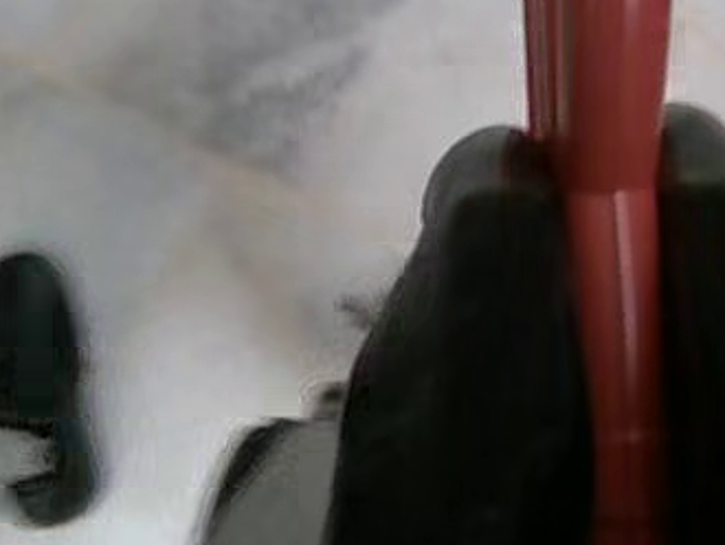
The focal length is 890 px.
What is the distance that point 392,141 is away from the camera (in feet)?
1.995

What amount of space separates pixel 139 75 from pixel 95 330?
0.593ft

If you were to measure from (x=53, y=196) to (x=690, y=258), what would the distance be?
2.034 feet

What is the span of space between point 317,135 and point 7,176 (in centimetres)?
21.9

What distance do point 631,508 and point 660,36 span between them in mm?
36

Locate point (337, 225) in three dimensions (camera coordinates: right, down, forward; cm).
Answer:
(-1.7, -3.4, 61.9)

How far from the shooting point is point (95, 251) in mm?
638

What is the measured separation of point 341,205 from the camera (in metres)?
0.617

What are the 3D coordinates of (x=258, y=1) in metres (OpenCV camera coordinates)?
(-0.073, -0.189, 0.606)

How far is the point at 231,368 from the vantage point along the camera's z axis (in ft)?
2.101

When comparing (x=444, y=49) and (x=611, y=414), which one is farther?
(x=444, y=49)

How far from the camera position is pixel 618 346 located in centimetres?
6.8

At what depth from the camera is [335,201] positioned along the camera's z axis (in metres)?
0.617

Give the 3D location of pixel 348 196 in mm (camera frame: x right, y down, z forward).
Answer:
(-9, -53, 615)

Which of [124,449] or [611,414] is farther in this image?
[124,449]

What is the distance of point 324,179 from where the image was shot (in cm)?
61.5

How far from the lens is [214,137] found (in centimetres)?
61.9

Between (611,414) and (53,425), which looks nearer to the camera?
(611,414)

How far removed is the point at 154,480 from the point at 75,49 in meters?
0.307

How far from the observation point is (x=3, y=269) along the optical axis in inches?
23.73

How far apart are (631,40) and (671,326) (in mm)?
22
